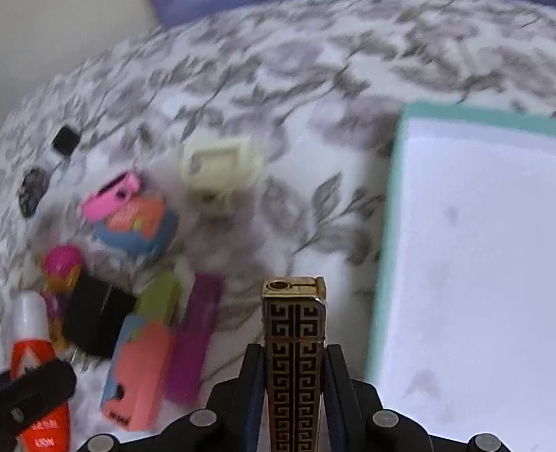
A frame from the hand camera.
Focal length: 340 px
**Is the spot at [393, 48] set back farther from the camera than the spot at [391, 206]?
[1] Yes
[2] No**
1

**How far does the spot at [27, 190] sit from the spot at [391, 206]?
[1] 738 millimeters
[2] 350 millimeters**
2

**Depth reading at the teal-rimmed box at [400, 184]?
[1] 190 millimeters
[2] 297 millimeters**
1

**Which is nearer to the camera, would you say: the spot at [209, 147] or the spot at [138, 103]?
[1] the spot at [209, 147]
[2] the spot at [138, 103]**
1

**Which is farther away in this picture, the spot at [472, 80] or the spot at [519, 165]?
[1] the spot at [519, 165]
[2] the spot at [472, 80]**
2

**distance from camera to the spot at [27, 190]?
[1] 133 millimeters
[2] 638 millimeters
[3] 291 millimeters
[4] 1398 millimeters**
3

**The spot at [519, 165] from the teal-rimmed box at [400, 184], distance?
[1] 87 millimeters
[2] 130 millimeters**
1

